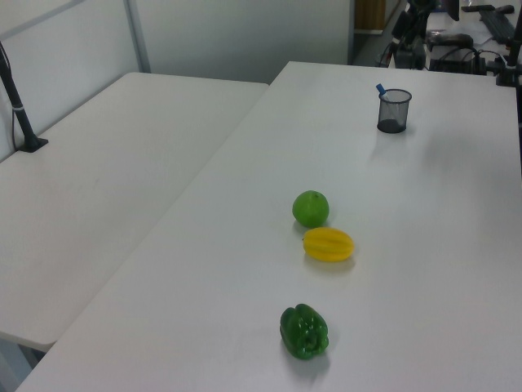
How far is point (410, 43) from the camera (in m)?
1.292
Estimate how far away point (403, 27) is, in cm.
116.9
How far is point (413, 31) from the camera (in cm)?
127.3
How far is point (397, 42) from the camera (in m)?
1.209
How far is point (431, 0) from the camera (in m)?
1.149
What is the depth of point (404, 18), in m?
1.161
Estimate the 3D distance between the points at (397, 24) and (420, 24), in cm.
10.2
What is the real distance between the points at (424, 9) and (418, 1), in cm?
2.4
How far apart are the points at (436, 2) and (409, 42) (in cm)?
14.5
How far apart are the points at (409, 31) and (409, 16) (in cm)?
5.0
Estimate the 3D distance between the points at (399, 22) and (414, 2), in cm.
5.6
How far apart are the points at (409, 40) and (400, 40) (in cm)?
9.6
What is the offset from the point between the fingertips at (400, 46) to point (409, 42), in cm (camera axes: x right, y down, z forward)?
3.0, -2.0, 2.5
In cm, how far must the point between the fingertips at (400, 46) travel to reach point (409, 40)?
4.5
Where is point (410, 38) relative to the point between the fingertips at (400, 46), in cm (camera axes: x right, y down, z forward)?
3.3, -2.7, 1.9
